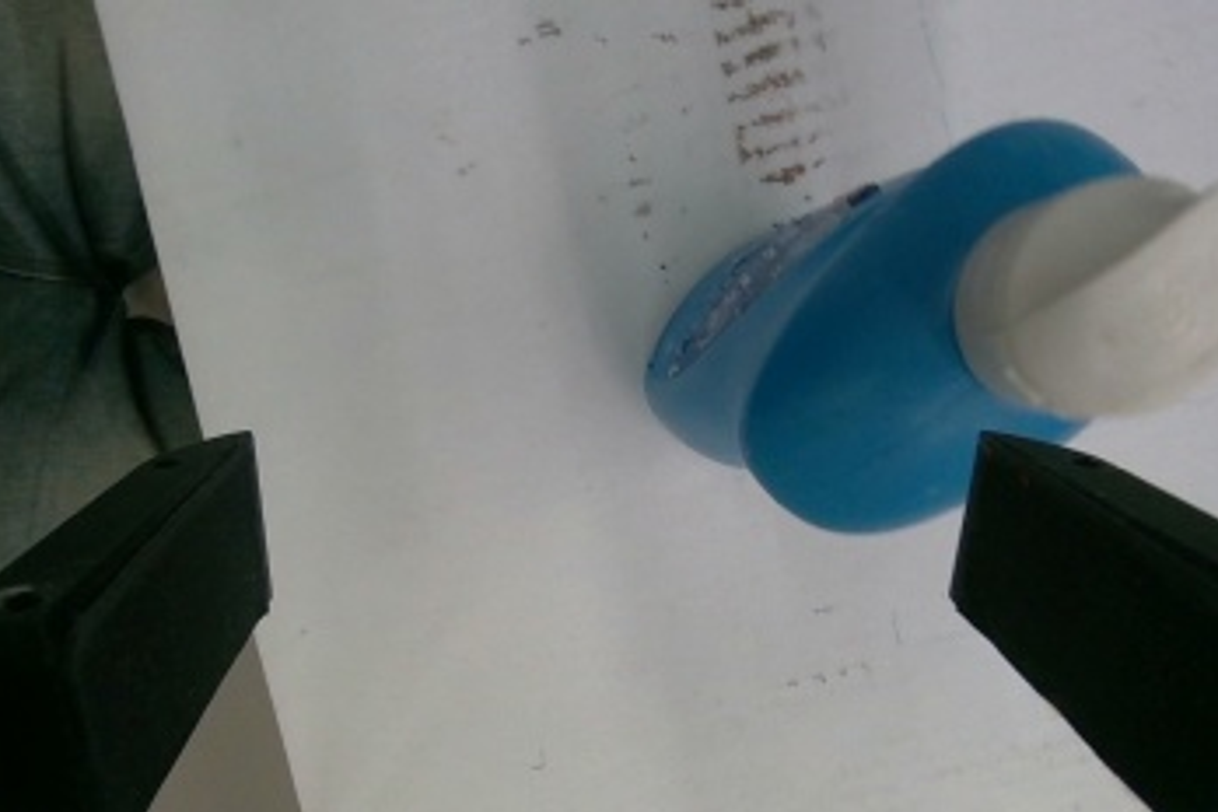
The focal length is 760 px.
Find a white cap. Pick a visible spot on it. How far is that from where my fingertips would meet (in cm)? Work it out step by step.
Where the fingertips would meet: pixel (598, 463), depth ~ 11.2 cm
White cap: pixel (1125, 274), depth ~ 9.9 cm
Forward = object depth - fingertip depth = 9.9 - 11.2 = -1.3 cm
Right of the fingertips ~ 6.8 cm
Down from the fingertips ~ -2.5 cm
Total distance = sqrt(forward**2 + right**2 + down**2) = sqrt((-1.3)**2 + 6.8**2 + (-2.5)**2) = 7.4 cm
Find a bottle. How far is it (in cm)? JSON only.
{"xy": [1016, 292], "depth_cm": 10.9}
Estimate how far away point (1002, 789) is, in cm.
30.6
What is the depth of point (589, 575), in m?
0.301
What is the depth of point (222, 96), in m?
0.285
